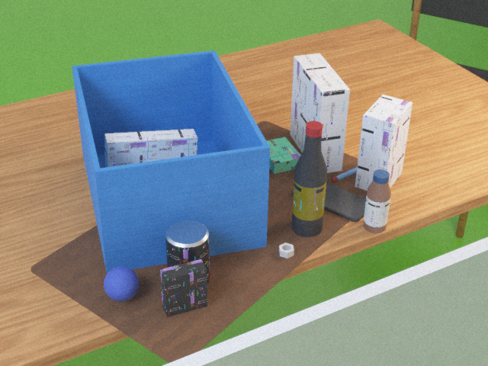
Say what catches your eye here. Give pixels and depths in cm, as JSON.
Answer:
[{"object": "ball", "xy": [121, 284], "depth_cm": 132.0}, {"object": "bottle", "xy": [377, 203], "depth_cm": 148.1}]

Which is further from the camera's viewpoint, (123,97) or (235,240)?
(123,97)

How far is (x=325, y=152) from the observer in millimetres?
1656

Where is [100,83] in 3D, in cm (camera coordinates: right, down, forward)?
(-29.8, -20.7, 163.5)

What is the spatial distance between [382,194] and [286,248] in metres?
0.206

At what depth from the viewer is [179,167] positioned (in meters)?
1.330

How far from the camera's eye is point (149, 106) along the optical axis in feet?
5.565

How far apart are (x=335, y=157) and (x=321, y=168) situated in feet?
0.814

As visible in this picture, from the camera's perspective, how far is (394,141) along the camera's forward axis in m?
1.565

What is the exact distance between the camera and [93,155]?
1332 mm

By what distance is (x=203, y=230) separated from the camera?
134.4 cm

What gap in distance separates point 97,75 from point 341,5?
315.8 centimetres

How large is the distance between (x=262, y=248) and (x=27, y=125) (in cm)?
70.1

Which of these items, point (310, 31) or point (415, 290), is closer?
point (415, 290)

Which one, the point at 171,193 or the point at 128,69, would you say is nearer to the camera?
the point at 171,193

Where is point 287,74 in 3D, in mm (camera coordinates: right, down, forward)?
(113, -286, 2071)

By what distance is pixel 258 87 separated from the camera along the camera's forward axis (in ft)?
6.594

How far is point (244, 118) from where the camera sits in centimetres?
146.9
